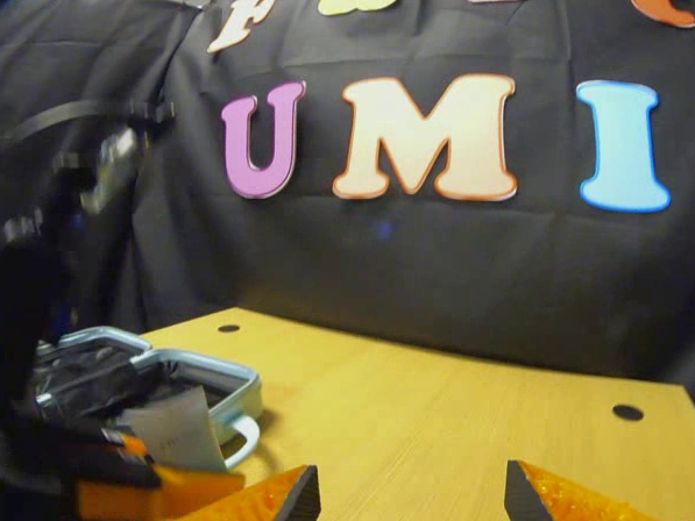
Query: Pixel <395, 270> closer than 35 centimetres to the lens? (Y/N)
Result: N
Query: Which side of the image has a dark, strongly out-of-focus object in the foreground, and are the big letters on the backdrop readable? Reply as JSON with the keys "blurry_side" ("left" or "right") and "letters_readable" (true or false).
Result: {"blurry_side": "left", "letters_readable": true}
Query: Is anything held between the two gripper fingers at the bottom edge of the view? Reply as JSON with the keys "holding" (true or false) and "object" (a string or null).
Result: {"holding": false, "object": null}
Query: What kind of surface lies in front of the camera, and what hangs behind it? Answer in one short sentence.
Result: A yellowish wooden tabletop lies in front of a black cloth backdrop decorated with colorful letters.
Query: I'd like to know the distance between the table at <462, 462> and pixel <291, 197>. Reply in plain English.
Result: From the table at <462, 462> to pixel <291, 197> it is 73.0 centimetres.
